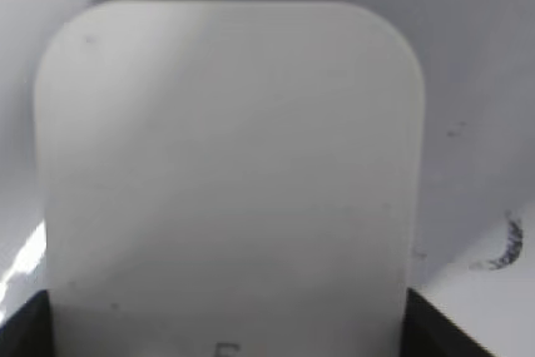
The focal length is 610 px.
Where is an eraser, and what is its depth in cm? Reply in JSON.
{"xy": [227, 148], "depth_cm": 9.7}
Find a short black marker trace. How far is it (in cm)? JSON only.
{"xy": [514, 246], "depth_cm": 14.3}
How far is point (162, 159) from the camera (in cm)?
9.8
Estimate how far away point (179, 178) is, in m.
0.10
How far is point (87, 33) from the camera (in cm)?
9.5
